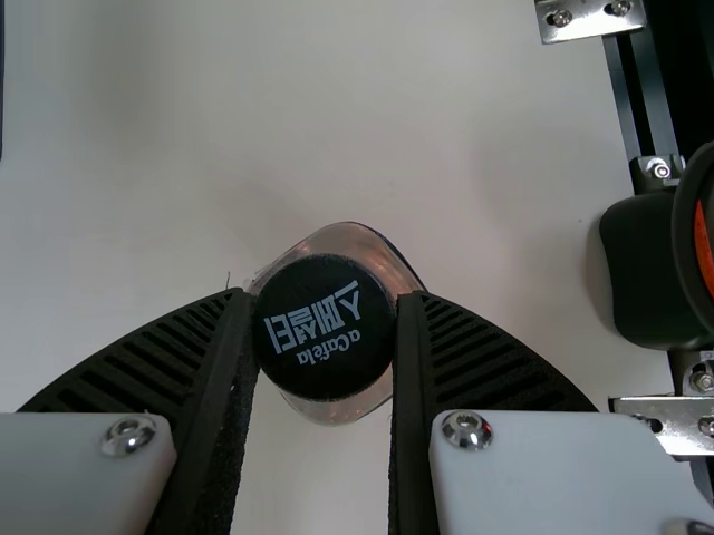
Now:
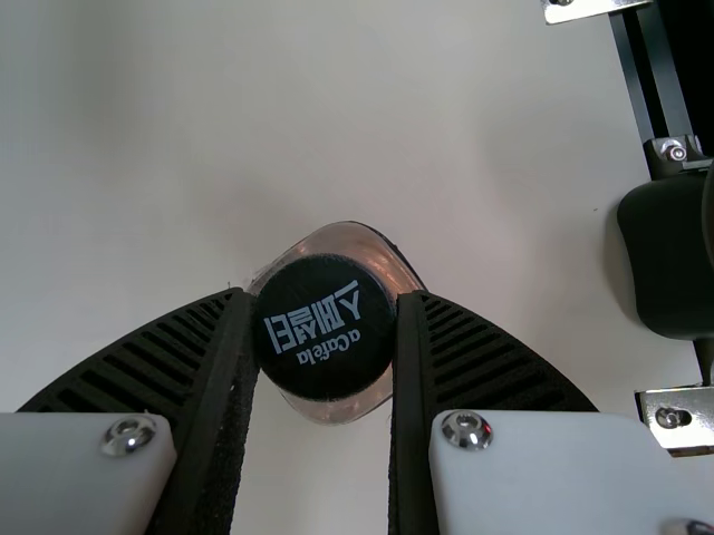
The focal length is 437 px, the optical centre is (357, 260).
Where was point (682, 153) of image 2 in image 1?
[665, 171]
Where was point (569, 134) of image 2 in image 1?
[559, 149]
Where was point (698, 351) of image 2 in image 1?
[672, 361]
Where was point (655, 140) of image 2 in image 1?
[641, 158]
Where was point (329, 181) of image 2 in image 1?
[329, 182]
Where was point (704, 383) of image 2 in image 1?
[676, 394]
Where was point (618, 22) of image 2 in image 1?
[612, 45]
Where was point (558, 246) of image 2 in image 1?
[542, 255]
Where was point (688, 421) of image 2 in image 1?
[659, 429]
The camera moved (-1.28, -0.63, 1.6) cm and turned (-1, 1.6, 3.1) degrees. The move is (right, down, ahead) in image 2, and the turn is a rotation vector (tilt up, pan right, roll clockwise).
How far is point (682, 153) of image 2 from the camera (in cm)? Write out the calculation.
Same point in image 1: (665, 171)
Lens distortion: small
Without the rotation = (665, 171) rotated by (1, -1.6, -3.1) degrees = (643, 149)
Parallax in x = 643 − 682 = -39 px
Pixels from centre = 643 − 357 = 286 px
Depth = (focal length × move right − pixels from centre × move ahead) ÷ parallax = (437 × (-1.28) − 286 × 1.6) ÷ (-39) = (-559.36 − 457.6) ÷ (-39) = -1016.96 ÷ (-39) = 26.1 cm
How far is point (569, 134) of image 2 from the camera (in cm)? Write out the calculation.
Same point in image 1: (559, 149)
Lens distortion: small
Without the rotation = (559, 149) rotated by (1, -1.6, -3.1) degrees = (539, 132)
Parallax in x = 539 − 569 = -30 px
Pixels from centre = 539 − 357 = 182 px
Depth = (focal length × move right − pixels from centre × move ahead) ÷ parallax = (437 × (-1.28) − 182 × 1.6) ÷ (-30) = (-559.36 − 291.2) ÷ (-30) = -850.56 ÷ (-30) = 28.4 cm
